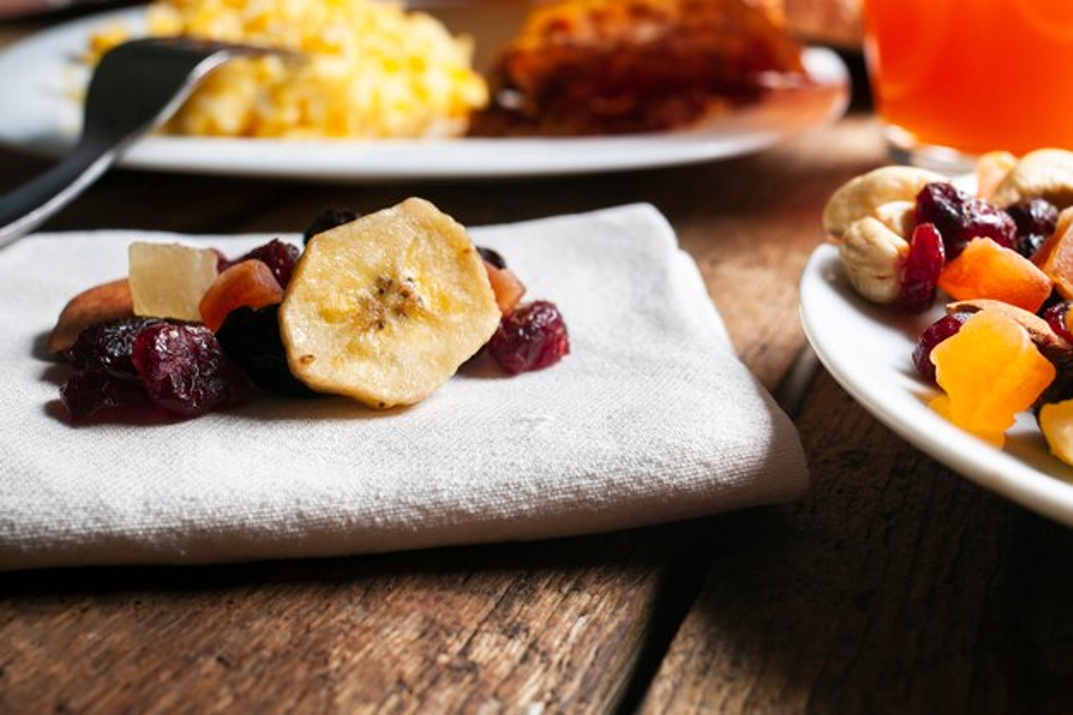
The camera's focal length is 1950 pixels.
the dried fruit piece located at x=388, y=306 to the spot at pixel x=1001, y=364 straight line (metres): 0.09
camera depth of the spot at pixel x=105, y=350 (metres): 0.29
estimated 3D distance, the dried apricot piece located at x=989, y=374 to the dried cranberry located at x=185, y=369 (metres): 0.12
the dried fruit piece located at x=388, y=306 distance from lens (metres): 0.30
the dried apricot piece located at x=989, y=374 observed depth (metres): 0.27
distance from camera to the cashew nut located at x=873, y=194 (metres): 0.33
